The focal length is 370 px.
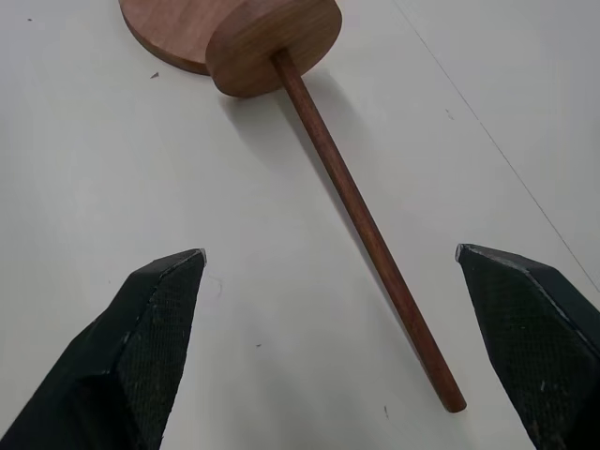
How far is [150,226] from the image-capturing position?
220 millimetres

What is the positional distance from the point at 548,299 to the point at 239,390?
162 millimetres

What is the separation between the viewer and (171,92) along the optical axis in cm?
25.3

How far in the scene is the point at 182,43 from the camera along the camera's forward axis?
0.26m

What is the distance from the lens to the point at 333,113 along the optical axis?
26.8 cm

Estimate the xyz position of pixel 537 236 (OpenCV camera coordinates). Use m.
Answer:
(0.177, 0.009, 0.267)

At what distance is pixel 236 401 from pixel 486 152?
0.25 meters

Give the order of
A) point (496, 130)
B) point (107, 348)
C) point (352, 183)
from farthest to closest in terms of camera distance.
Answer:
point (496, 130)
point (352, 183)
point (107, 348)

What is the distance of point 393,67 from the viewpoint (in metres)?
0.30

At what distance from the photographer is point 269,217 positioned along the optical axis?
0.23 m

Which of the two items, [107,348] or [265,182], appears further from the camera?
[265,182]

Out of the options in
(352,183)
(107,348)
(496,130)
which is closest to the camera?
(107,348)

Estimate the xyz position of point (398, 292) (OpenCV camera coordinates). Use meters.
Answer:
(0.054, 0.036, 0.193)

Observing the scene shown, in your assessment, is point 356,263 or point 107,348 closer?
point 107,348

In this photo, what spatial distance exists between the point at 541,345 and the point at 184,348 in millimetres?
76

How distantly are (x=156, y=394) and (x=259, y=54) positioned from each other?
0.18m

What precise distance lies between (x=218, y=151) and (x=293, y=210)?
64 millimetres

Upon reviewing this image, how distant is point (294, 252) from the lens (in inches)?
8.90

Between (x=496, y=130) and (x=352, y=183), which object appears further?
(x=496, y=130)

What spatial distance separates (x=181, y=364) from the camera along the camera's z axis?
8.6cm

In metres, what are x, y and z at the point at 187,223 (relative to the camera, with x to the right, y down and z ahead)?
(-0.066, -0.001, 0.224)

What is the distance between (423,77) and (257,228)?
0.641ft

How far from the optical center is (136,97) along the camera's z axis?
0.25 meters
